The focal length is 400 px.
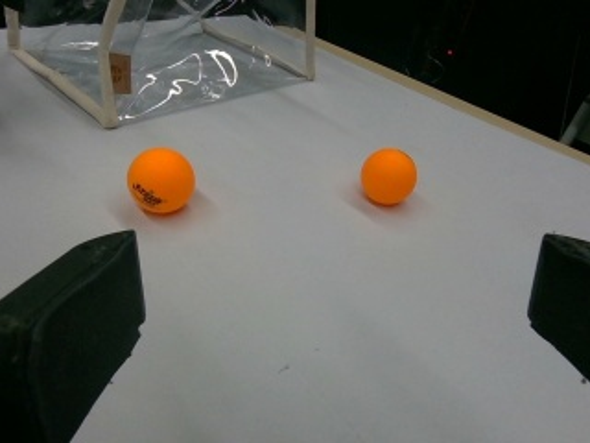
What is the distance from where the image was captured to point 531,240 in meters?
0.285

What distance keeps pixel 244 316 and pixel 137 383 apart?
0.057 meters

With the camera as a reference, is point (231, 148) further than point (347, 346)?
Yes

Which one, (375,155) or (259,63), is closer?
(375,155)

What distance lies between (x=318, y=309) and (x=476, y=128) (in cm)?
32.2

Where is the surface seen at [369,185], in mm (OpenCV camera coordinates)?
(53, -26, 284)

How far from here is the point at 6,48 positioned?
429 mm

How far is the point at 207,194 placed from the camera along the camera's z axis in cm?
27.9

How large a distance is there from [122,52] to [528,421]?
36.7cm

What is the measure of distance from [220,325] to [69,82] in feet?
0.970

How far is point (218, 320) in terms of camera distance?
202 millimetres

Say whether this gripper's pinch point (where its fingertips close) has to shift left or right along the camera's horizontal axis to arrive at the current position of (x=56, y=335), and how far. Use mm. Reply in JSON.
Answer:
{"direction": "left", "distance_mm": 45}

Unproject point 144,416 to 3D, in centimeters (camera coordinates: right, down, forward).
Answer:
(-6.0, 7.8, 16.2)

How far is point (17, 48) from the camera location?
1.379ft

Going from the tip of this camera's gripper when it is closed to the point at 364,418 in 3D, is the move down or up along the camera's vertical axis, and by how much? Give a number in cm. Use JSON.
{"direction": "down", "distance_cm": 7.8}

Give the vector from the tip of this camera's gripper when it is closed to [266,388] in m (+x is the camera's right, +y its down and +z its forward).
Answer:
(-0.023, 0.067, 0.065)

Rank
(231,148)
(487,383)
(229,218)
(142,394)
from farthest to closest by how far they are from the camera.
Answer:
(231,148), (229,218), (487,383), (142,394)

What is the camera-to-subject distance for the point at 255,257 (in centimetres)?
23.8

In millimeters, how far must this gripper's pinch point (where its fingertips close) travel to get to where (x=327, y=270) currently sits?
127

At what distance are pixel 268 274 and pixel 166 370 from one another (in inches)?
2.97

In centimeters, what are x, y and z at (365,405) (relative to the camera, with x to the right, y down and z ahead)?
(3.1, 8.1, 17.6)

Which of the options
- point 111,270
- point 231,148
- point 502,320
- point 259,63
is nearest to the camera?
point 111,270

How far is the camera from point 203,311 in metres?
0.204

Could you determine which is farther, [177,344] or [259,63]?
[259,63]

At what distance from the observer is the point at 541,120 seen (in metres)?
1.768

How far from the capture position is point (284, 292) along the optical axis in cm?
22.1

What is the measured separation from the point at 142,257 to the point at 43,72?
0.270m
